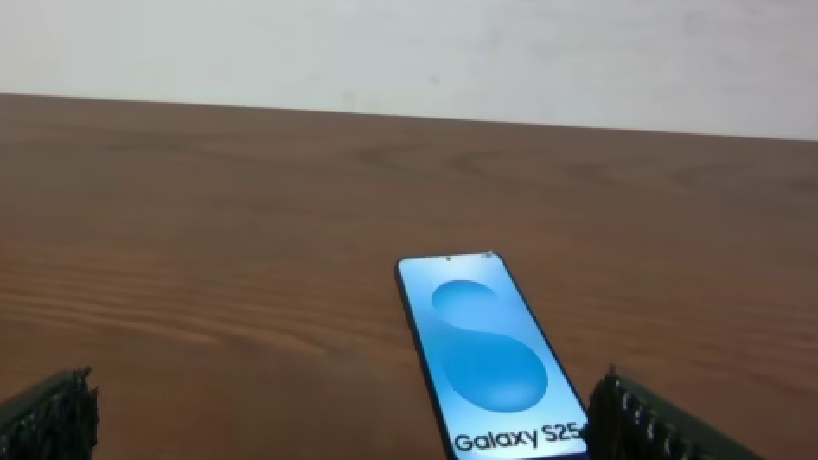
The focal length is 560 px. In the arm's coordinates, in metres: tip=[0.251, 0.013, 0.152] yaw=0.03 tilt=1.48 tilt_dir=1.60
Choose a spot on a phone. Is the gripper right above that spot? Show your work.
Phone: pixel (509, 410)
Going straight down, the gripper lands: below the picture
Offset right in the picture: about 0.088 m
Offset up in the picture: about 0.124 m
Picture right, in the arm's axes = (cos(yaw), sin(yaw)) = (cos(0.03), sin(0.03)) = (1.000, 0.030)
Picture up, in the arm's axes = (-sin(yaw), cos(yaw)) = (-0.030, 1.000)
Move = offset right * picture right + offset up * picture up = 0.088 * (1.000, 0.030) + 0.124 * (-0.030, 1.000) = (0.084, 0.127) m
Target = tip + move = (0.251, 0.013) + (0.084, 0.127) = (0.335, 0.140) m
Distance to move = sqrt(0.084^2 + 0.127^2) = 0.152 m
Lined up (within 0.02 m)? 0.152 >= 0.02, so no
